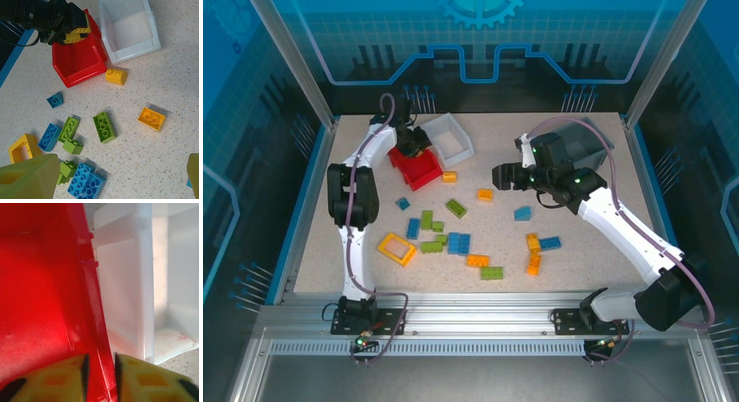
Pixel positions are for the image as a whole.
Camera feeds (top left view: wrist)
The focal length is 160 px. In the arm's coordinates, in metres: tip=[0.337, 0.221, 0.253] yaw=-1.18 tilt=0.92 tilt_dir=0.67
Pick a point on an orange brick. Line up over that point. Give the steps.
Orange brick: at (152, 118)
Spot straight below the gripper: (167, 168)
Error right in the picture ≈ -0.016 m
Error up in the picture ≈ 0.092 m
Picture right, in the arm's axes = (cos(yaw), sin(yaw)) = (cos(-1.18), sin(-1.18)) = (0.381, -0.925)
Picture up, in the arm's axes = (-sin(yaw), cos(yaw)) = (0.925, 0.381)
Move = error right × picture right + error up × picture up = -0.016 × (0.381, -0.925) + 0.092 × (0.925, 0.381) = (0.079, 0.050) m
New position = tip + move = (0.337, 0.221) + (0.079, 0.050) = (0.416, 0.271) m
Length of the move = √(0.079² + 0.050²) = 0.093 m
Lined up already (within 0.02 m)? 0.093 ≥ 0.02, so no
